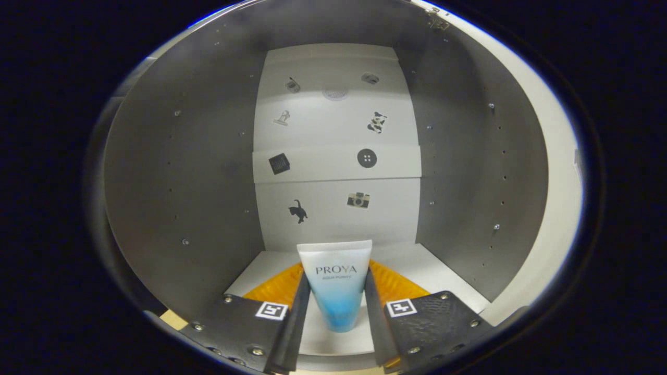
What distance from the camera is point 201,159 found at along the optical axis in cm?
16.2

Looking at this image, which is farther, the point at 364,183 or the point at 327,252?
the point at 364,183

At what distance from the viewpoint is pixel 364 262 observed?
110mm

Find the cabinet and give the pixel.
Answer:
[172, 182]

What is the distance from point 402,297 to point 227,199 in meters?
0.262

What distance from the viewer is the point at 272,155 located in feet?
1.011

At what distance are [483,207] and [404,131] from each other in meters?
0.236

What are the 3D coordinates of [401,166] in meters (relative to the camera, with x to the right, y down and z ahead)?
(0.125, -0.063, 0.317)

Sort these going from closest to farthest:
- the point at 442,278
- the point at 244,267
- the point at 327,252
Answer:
the point at 327,252 → the point at 442,278 → the point at 244,267

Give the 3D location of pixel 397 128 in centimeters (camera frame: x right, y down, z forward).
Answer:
(12.3, -15.4, 31.1)

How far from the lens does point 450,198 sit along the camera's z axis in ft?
0.737

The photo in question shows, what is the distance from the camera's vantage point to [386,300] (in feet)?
0.247

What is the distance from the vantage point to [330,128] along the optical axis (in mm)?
308

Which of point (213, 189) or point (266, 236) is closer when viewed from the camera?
point (213, 189)

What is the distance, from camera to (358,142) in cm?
31.2

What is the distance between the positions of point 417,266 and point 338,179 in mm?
226

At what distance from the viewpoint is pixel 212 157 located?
186mm

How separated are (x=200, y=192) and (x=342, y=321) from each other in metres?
0.229
